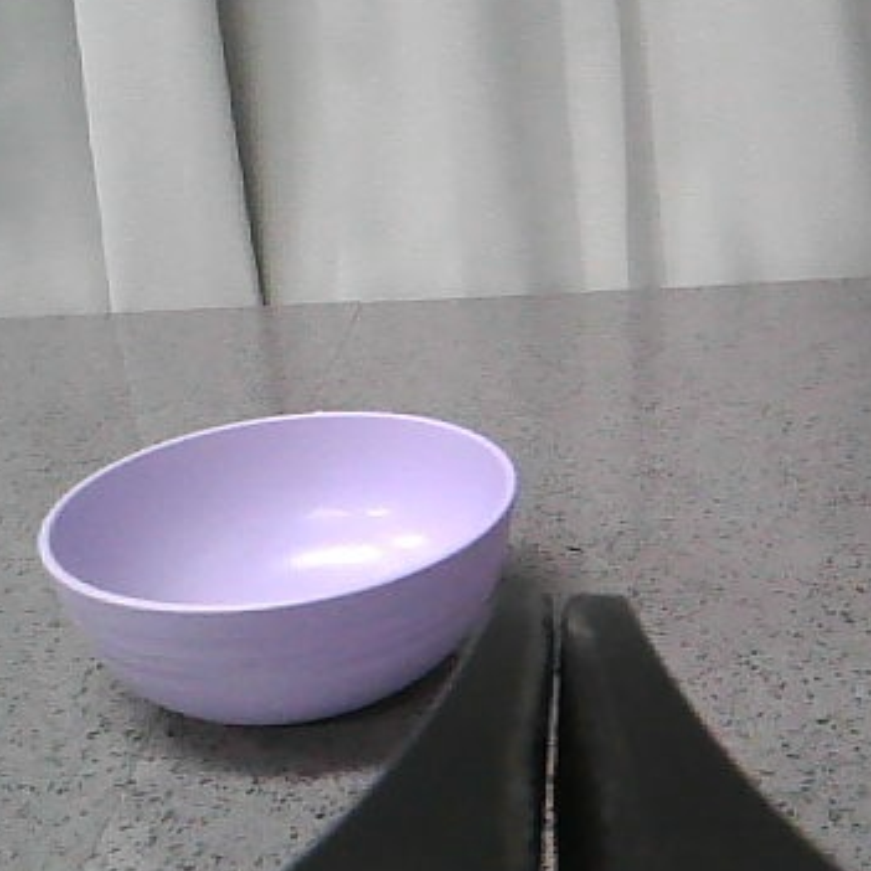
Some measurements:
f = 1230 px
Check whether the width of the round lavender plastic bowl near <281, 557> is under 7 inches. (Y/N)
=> Y.
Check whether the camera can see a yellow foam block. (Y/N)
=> N.
